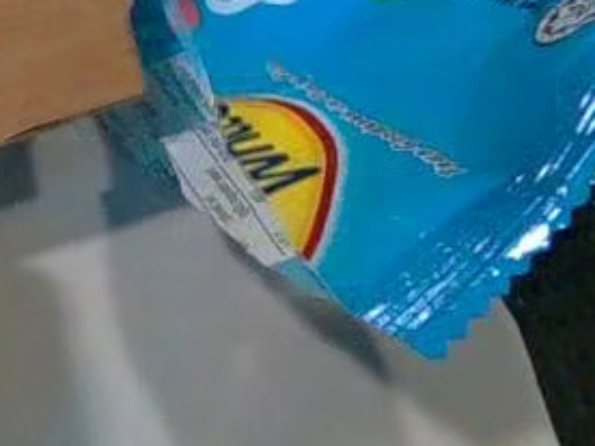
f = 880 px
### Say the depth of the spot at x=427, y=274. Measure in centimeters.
About 8.8 centimeters from the camera.

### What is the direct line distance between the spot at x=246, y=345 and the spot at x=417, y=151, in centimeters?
~3.6 centimeters

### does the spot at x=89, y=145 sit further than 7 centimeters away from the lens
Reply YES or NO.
YES

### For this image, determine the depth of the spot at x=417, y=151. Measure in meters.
Its depth is about 0.106 meters.

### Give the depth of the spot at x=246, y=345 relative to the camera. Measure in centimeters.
Looks like 12.1 centimeters.

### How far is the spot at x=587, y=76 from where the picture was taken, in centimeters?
It's about 9.3 centimeters away.

